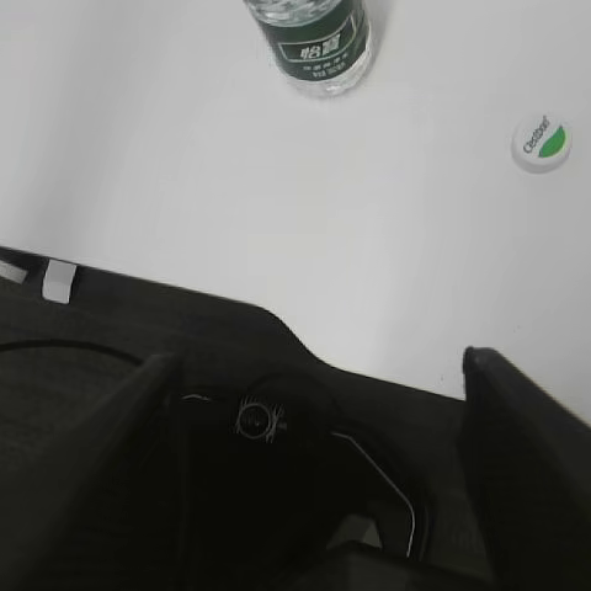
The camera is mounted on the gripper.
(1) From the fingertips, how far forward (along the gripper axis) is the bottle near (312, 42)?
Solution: Approx. 0.231 metres.
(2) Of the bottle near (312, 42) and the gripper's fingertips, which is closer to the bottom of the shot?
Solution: The gripper's fingertips.
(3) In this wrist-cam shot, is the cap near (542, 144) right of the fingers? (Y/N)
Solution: Y
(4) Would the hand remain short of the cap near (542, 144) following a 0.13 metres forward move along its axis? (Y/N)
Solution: Y
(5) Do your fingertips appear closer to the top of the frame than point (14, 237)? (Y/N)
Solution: N.
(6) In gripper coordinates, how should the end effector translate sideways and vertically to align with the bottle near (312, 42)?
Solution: 0.001 metres left, 0.052 metres up.
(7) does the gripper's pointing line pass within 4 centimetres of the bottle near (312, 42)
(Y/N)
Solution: N
